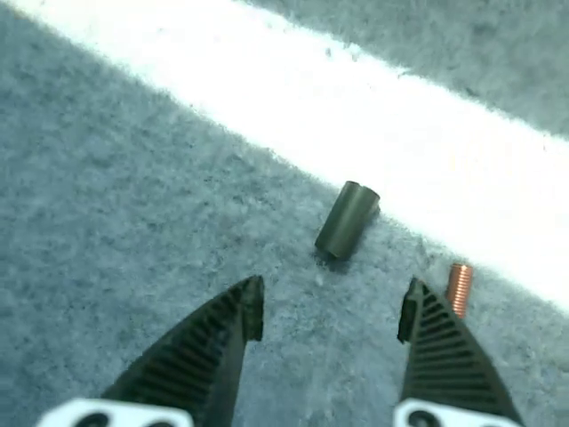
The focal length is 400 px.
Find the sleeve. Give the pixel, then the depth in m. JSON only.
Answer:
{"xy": [348, 221], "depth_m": 0.177}

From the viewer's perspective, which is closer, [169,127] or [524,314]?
[524,314]

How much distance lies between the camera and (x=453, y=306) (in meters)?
0.179

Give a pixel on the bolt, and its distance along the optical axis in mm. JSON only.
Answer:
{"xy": [458, 290], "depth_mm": 178}

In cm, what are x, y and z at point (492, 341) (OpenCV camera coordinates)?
(9.0, 5.7, 18.2)

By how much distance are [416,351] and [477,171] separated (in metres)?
0.120

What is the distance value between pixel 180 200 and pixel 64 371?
104 mm

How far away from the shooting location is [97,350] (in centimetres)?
20.1

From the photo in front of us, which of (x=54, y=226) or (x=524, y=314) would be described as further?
(x=54, y=226)

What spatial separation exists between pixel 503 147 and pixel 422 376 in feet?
0.455

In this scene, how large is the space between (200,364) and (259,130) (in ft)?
0.435

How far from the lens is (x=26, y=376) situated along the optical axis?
8.03 inches

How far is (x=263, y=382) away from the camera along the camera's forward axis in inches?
7.54

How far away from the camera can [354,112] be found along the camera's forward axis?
0.637 ft

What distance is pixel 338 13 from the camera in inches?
7.79

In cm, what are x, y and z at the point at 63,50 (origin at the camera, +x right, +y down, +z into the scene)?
(-12.1, -8.6, 21.1)

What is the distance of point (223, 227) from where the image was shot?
0.197m

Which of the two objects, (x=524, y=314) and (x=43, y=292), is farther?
(x=43, y=292)

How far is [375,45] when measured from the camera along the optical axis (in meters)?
0.195
